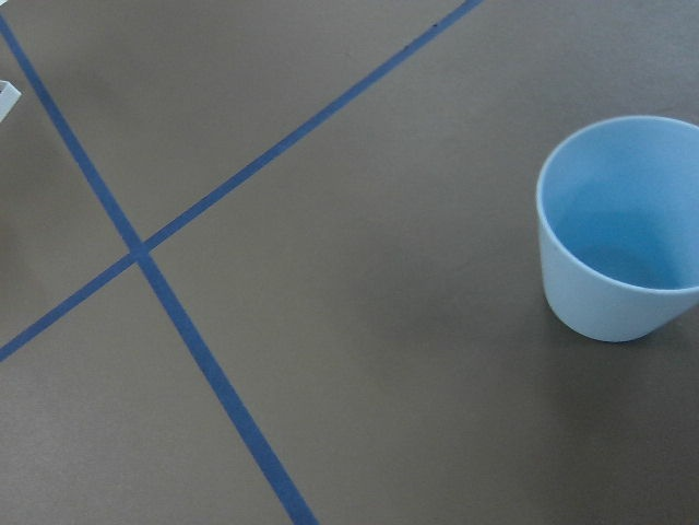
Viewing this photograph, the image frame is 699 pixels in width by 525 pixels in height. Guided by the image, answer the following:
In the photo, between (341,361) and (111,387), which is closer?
(341,361)

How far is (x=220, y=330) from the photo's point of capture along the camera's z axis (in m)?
0.297

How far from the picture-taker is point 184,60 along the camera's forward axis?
40.7 cm

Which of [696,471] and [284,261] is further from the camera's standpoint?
[284,261]

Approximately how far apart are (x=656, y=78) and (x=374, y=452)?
278 mm

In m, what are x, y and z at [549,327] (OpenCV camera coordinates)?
(0.102, 0.032, 0.260)

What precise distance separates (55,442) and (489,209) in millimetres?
282

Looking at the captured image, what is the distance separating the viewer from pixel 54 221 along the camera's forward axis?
0.361 meters

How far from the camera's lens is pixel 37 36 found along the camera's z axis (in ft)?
1.523

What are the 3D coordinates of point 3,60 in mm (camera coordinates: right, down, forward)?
(-313, -185, 456)

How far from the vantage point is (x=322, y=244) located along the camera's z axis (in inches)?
12.12

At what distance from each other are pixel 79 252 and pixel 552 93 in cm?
32.7

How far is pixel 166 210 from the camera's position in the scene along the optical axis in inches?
13.55

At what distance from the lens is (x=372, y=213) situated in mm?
310

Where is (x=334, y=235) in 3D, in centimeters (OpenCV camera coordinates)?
(-0.9, -1.8, 30.9)

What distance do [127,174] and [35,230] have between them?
7.6cm

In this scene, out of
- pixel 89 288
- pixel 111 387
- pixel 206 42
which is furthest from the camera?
pixel 206 42

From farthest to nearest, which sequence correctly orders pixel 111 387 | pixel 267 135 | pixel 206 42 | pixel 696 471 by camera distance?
pixel 206 42 > pixel 267 135 > pixel 111 387 > pixel 696 471

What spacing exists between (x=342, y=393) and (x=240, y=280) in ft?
0.311

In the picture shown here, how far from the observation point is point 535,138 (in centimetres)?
30.9

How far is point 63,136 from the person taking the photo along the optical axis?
0.398m

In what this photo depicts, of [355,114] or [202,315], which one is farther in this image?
[355,114]

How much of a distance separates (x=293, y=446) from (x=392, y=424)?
5.2 cm
